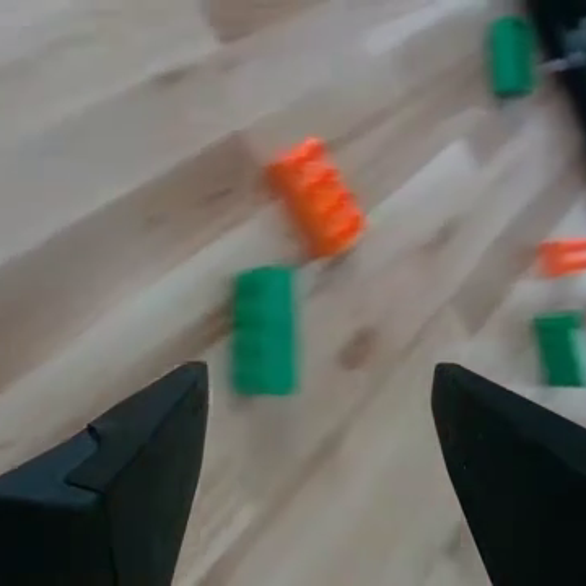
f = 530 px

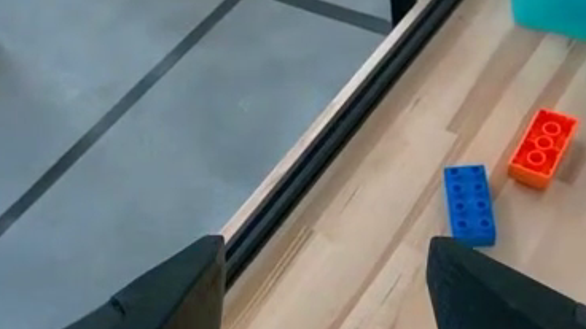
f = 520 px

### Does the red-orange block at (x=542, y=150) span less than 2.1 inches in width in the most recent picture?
yes

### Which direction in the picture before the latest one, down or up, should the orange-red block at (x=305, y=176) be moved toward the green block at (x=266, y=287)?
down

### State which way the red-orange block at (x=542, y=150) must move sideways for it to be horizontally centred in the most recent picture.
left

